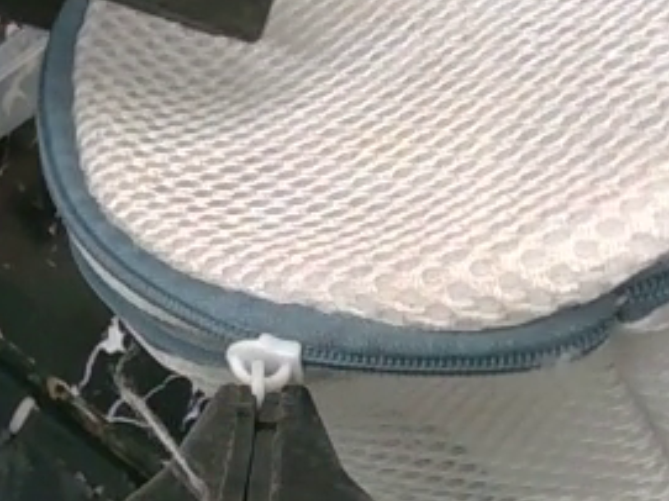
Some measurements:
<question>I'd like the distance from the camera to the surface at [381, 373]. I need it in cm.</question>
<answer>14.0 centimetres</answer>
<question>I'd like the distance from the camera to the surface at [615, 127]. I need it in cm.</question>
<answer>14.6 centimetres</answer>
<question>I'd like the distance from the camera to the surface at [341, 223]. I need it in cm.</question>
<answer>15.1 centimetres</answer>
